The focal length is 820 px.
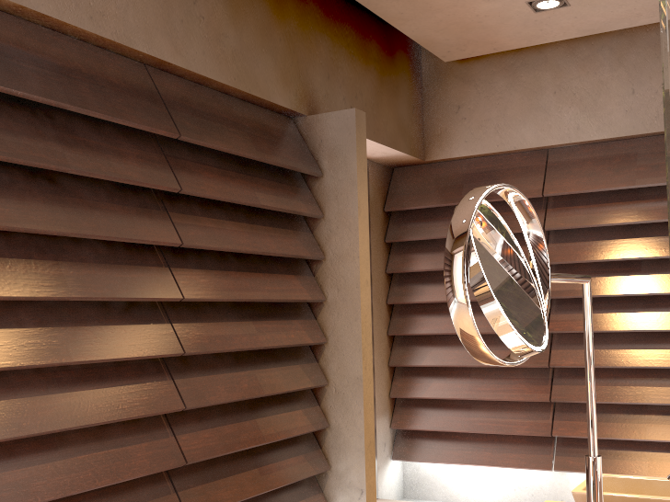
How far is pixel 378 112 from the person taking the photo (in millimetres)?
4454

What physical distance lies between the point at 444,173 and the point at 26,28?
2.92 m

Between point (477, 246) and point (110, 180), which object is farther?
point (110, 180)

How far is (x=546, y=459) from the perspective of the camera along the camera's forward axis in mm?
4446

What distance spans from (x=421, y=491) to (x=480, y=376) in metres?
0.85

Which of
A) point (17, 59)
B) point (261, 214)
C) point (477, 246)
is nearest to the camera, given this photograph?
point (477, 246)

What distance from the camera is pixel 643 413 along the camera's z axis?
425 cm

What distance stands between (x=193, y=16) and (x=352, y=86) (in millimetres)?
1259

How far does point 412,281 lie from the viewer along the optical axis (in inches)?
195

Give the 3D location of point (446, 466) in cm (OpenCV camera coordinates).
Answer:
(68, 131, 489)

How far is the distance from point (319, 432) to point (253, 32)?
177 cm

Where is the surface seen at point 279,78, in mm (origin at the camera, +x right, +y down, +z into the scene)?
(-243, -753, 3607)

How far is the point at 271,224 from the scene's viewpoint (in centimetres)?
346

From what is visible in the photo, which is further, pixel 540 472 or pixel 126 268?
pixel 540 472

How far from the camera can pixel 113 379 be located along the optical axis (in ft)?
8.57

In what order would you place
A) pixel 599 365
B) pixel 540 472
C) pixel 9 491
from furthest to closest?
pixel 540 472, pixel 599 365, pixel 9 491

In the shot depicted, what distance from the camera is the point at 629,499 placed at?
8.95 feet

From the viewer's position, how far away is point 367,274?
12.1 feet

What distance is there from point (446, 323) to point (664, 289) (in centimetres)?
122

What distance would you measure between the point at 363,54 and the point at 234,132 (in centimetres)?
135

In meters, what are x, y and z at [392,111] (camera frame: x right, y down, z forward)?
(0.32, -0.78, 4.61)

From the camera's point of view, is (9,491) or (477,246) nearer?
(477,246)

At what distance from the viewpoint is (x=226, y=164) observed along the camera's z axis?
10.7 ft
